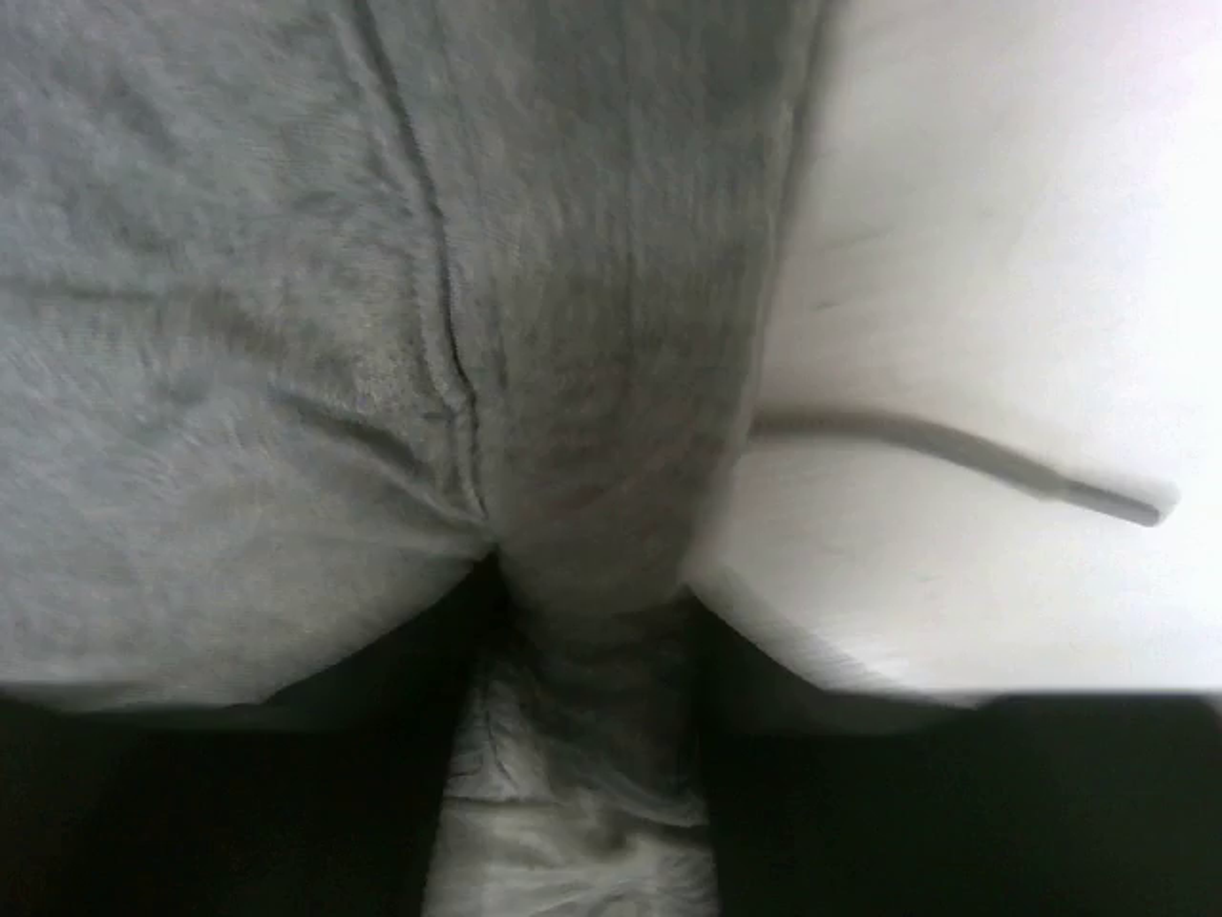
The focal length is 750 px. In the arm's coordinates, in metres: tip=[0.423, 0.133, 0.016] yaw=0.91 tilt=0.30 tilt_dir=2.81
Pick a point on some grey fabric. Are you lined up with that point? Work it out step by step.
Grey fabric: at (384, 285)
Spot straight below the gripper: (579, 553)
Gap right in the image ≈ -0.026 m
Gap up in the image ≈ 0.058 m
Image right, in the arm's axes = (cos(yaw), sin(yaw)) = (cos(0.91), sin(0.91)) = (0.614, 0.790)
Image up, in the arm's axes = (-sin(yaw), cos(yaw)) = (-0.790, 0.614)
Move = gap right × image right + gap up × image up = -0.026 × (0.614, 0.790) + 0.058 × (-0.790, 0.614) = (-0.062, 0.015) m
Target = tip + move = (0.423, 0.133) + (-0.062, 0.015) = (0.361, 0.148) m
Length of the move = √((-0.062)² + 0.015²) = 0.064 m
Lined up (within 0.02 m)? 0.064 ≥ 0.02, so no
